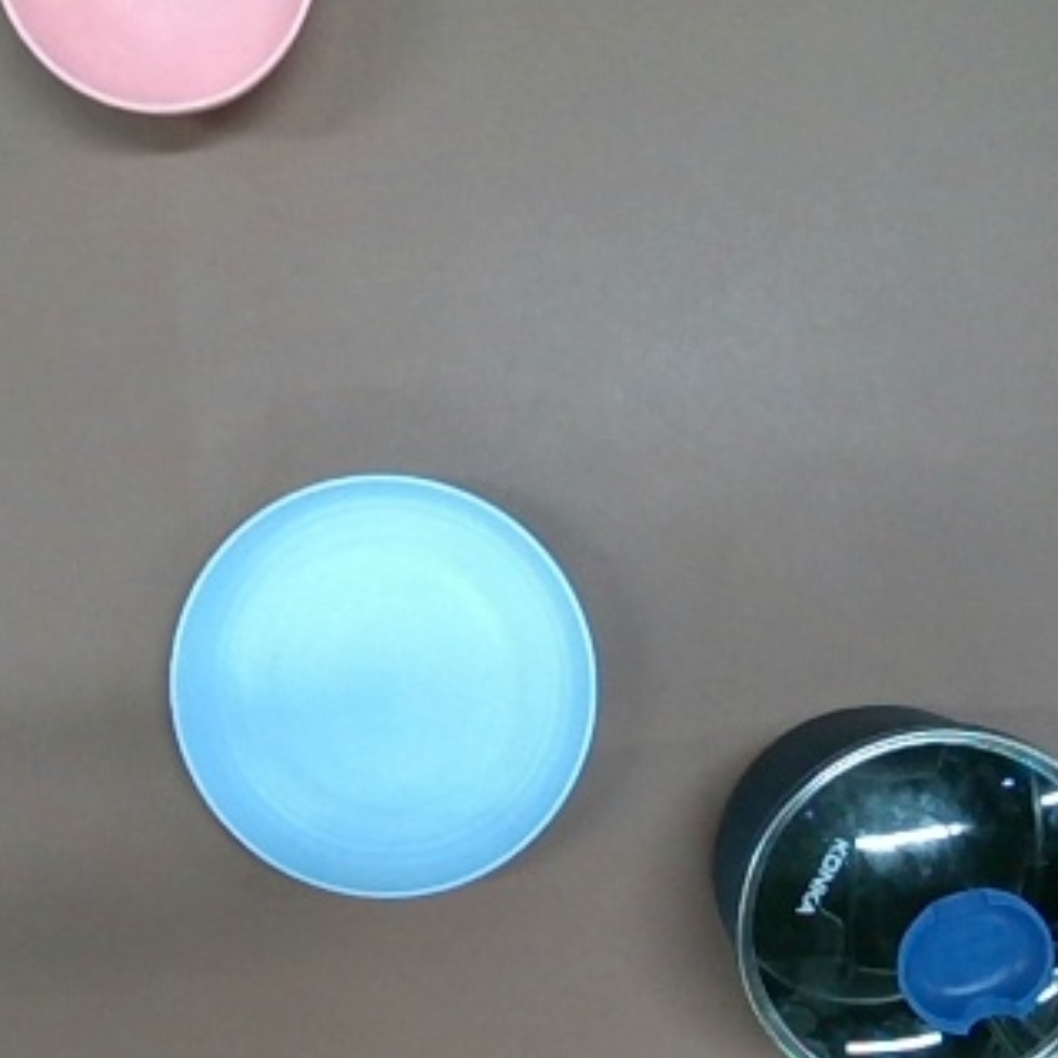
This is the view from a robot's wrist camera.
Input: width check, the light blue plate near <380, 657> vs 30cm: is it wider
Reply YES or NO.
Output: NO
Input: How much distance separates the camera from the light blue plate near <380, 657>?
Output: I'd say 62cm.
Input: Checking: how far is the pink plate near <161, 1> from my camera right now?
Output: Close to 57cm.
